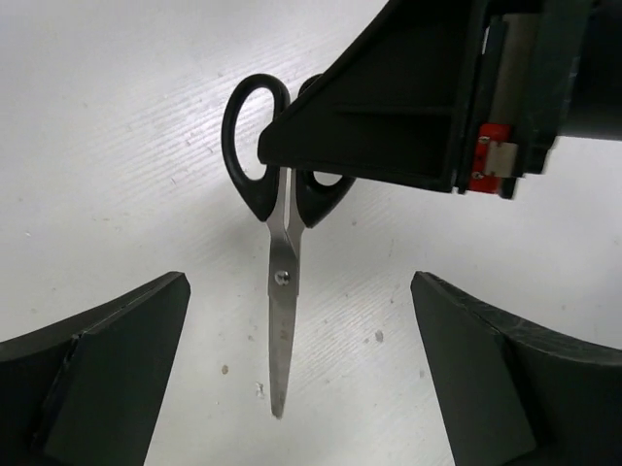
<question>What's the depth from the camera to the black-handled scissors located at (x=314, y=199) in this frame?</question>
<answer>Looking through the camera, the black-handled scissors located at (x=314, y=199) are about 0.159 m away.</answer>
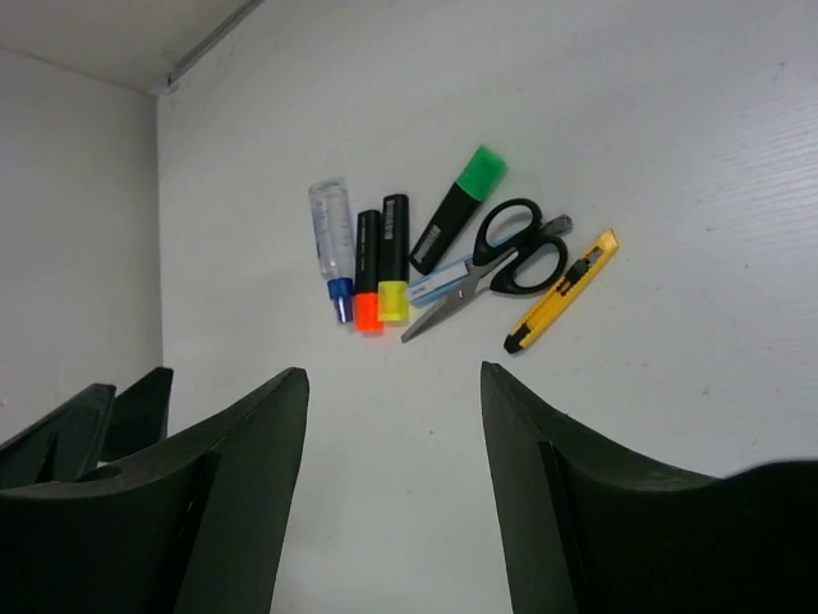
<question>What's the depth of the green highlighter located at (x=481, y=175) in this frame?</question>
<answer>Looking through the camera, the green highlighter located at (x=481, y=175) is about 0.358 m away.</answer>
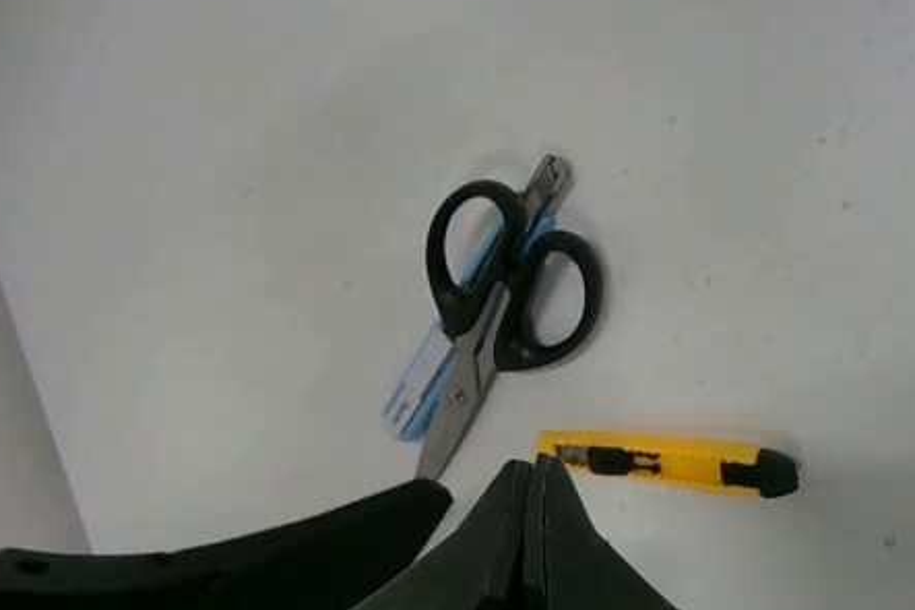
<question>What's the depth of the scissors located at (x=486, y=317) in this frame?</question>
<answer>Looking through the camera, the scissors located at (x=486, y=317) are about 0.283 m away.</answer>
